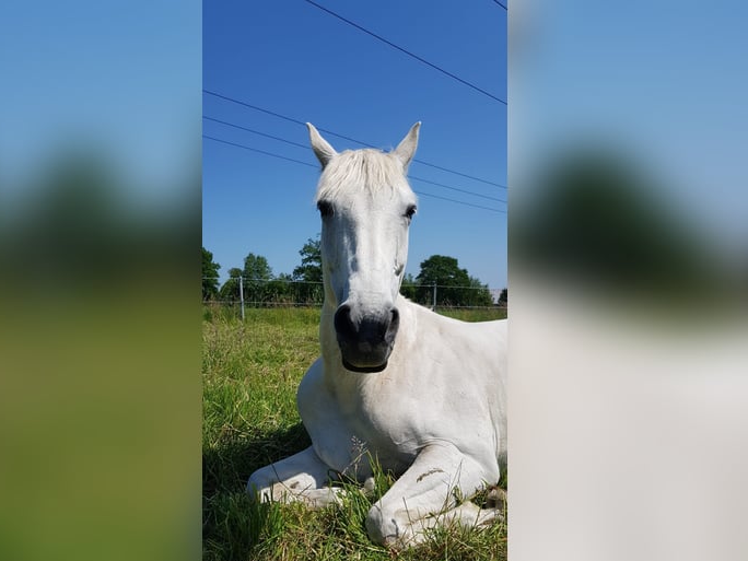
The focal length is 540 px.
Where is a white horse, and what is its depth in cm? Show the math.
Pixel: (392, 369)
Opposite edges: (359, 152), (415, 542)
Size in the image = √((415 − 359)² + (542 − 152)²) = 394 px
Actual size ≈ 108.0 cm
Distance from the camera = focal length × actual size ÷ size in the image = 540 × 108.0 ÷ 394 = 148.0 cm
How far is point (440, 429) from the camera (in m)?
1.517
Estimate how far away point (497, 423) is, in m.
1.638
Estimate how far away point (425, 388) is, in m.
1.543
